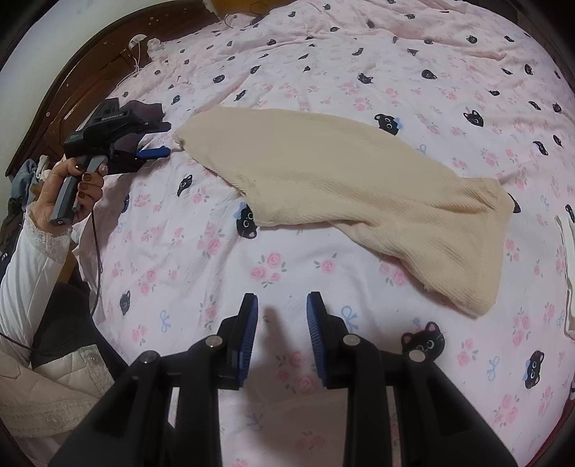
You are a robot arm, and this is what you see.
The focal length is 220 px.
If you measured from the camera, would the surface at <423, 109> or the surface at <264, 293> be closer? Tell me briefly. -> Should be the surface at <264, 293>.
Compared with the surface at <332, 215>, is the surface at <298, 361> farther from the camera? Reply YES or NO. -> NO
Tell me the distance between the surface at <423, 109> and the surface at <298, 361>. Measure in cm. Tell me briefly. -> They're about 29.8 cm apart.
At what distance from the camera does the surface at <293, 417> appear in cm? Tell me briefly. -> It's roughly 11.2 cm from the lens.
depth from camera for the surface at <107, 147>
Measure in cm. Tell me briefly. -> Somewhere near 23.3 cm.
